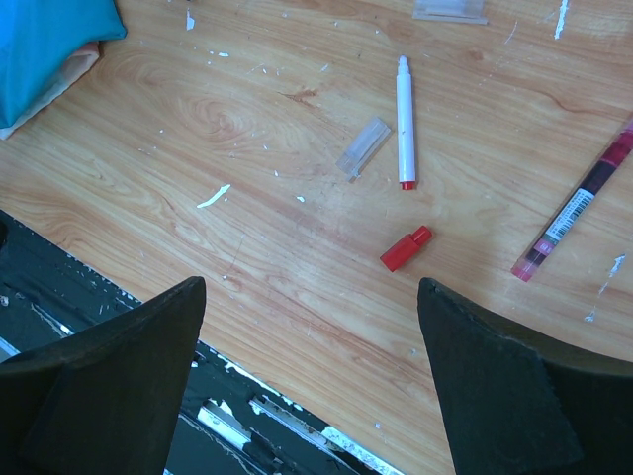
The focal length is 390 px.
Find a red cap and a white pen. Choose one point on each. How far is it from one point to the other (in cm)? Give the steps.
Red cap: pixel (409, 244), depth ≈ 23.5 cm
White pen: pixel (403, 81), depth ≈ 23.7 cm
Gap across the image ≈ 10.1 cm
Depth gap = 23.7 − 23.5 = 0.2 cm
Straight-line distance = √(gap across the image² + depth gap²) = √(10.1² + 0.2²) = 10.1 cm
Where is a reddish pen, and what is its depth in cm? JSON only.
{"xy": [618, 150], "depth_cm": 20.1}
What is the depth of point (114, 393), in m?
0.083
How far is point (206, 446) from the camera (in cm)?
30.6
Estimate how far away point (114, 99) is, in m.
0.324
